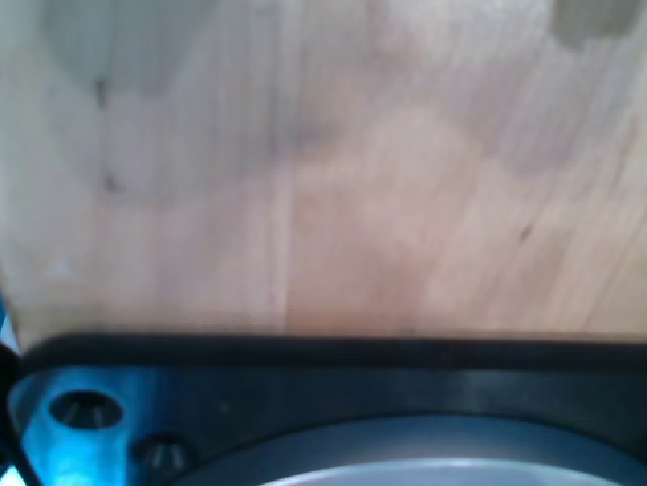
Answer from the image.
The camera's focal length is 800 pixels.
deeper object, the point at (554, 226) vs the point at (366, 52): The point at (554, 226).
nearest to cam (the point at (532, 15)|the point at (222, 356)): The point at (532, 15).
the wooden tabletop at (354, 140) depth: 10.7 cm.
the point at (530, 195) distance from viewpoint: 11.5 cm.
